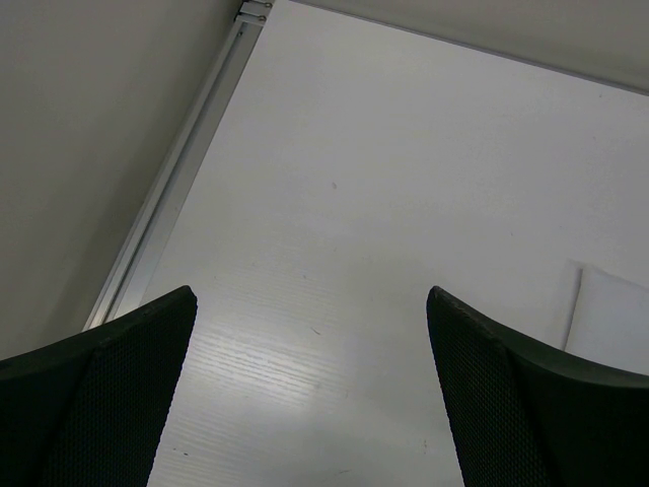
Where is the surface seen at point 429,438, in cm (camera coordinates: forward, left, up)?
(37.2, -9.8, -18.0)

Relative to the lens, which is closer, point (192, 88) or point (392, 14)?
point (192, 88)

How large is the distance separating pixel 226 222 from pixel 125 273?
0.119 meters

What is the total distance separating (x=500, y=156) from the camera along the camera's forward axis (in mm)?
505

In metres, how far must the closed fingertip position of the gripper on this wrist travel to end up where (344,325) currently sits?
0.265

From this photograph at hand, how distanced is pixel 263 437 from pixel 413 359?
0.529 ft

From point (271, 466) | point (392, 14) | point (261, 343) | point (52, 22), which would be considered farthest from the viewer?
point (392, 14)

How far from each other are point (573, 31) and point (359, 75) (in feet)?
0.995

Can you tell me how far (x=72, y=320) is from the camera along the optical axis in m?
0.398

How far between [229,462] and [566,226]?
0.449m

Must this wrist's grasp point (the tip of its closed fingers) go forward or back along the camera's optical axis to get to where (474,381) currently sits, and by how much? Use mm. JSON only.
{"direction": "back", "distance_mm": 50}

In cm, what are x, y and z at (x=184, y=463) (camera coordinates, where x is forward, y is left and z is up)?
(34.6, 12.3, -18.9)

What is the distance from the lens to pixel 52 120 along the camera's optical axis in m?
0.306

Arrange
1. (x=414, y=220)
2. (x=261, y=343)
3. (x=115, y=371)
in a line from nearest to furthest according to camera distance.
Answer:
(x=115, y=371) < (x=261, y=343) < (x=414, y=220)

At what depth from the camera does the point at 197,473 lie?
344 mm

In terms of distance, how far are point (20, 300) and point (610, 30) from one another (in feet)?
2.447

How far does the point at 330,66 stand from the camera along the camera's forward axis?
21.15 inches

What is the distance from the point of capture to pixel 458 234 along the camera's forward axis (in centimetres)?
45.7

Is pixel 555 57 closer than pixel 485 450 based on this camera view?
No

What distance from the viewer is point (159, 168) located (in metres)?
0.485

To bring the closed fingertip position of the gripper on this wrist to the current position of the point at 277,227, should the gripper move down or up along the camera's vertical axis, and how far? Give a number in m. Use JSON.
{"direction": "up", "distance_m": 0.038}

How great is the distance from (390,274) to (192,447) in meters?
0.254

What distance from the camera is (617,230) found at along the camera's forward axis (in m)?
0.479

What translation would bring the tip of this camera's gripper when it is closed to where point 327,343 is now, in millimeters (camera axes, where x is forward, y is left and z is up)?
(247, -9, -79)

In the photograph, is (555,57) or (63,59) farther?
(555,57)

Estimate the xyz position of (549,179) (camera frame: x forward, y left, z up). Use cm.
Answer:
(49.9, -28.3, 8.6)

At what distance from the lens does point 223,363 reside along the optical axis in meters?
0.381
